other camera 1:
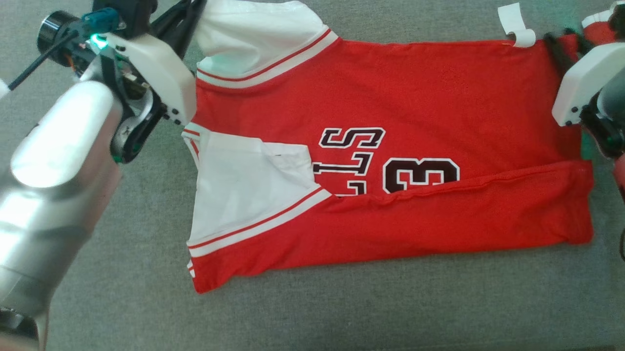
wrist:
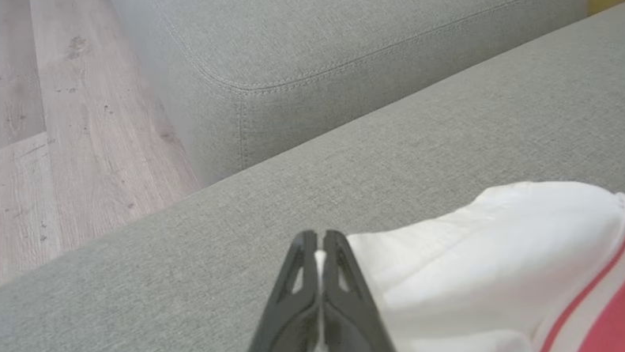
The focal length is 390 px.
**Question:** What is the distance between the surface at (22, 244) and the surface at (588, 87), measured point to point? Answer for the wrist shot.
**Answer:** 0.850 meters

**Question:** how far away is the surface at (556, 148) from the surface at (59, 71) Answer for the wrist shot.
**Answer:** 1.217 meters

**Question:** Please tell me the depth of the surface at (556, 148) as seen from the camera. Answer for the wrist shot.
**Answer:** 0.231 meters

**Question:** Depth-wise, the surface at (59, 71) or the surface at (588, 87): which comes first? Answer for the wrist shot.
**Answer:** the surface at (588, 87)

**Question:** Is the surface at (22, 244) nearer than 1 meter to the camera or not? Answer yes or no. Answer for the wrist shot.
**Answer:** yes

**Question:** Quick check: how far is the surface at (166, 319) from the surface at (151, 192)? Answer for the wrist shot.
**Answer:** 0.613 meters

